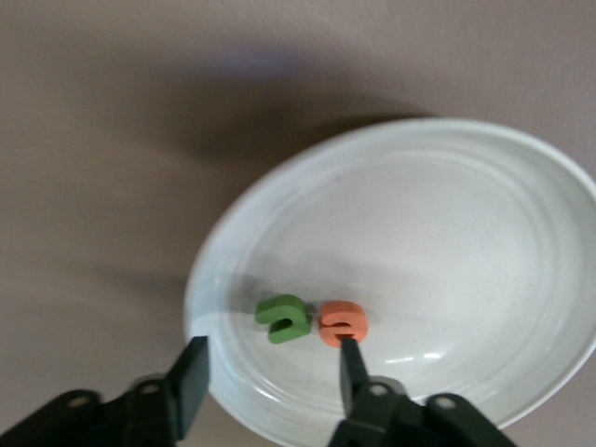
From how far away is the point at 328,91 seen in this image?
5.63 inches

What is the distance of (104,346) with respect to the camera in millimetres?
198

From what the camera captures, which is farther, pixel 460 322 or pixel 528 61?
pixel 460 322

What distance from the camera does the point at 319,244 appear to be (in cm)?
16.7

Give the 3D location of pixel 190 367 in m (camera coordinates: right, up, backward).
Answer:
(-0.040, -0.052, -0.131)

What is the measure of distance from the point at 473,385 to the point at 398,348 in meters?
0.051

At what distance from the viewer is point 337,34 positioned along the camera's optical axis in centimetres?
13.4

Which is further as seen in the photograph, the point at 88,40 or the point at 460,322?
the point at 460,322

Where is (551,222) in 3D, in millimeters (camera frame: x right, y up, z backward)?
(113, 1, -161)

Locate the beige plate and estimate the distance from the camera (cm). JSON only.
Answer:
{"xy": [447, 234], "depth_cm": 16.8}

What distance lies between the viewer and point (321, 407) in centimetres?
20.7

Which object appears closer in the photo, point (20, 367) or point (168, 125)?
point (168, 125)

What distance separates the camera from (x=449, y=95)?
14.5cm

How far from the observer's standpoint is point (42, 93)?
140 mm

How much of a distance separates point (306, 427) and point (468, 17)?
0.216 meters

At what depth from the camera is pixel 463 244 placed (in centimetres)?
17.0

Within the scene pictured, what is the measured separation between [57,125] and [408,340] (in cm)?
19.4

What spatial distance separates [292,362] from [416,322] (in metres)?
0.070
